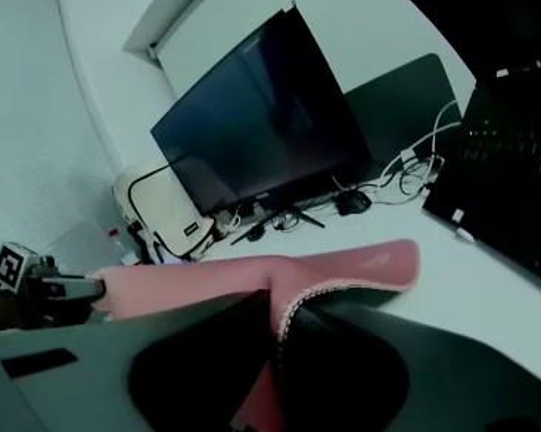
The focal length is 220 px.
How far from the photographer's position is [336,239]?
445mm

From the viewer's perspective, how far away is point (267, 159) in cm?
54.9

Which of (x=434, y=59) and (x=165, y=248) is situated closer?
(x=434, y=59)

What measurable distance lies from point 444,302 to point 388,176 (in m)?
0.424

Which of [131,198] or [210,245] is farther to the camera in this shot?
[210,245]

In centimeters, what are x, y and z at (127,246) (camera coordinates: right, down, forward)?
(-54.0, 13.1, 77.7)

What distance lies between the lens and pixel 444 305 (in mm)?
203

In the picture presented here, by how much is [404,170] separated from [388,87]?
8.44 inches

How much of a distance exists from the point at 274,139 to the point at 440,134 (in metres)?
0.411

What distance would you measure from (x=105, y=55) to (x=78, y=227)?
808 mm

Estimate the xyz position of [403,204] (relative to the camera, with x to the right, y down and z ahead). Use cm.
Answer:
(26.8, -1.8, 41.1)

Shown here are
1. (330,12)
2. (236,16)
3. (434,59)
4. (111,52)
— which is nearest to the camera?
(434,59)

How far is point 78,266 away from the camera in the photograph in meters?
0.633

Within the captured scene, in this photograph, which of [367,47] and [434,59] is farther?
[367,47]

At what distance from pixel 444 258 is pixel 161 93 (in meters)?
1.293

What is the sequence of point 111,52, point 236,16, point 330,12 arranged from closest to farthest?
1. point 330,12
2. point 236,16
3. point 111,52

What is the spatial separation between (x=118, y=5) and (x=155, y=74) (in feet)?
1.438

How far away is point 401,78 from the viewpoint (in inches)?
16.51

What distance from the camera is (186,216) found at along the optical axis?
29.81 inches

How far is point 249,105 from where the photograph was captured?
483 millimetres

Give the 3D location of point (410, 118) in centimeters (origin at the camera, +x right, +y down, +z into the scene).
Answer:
(34.7, -23.1, 45.8)

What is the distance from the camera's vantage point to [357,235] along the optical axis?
1.369ft

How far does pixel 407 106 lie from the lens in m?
0.447
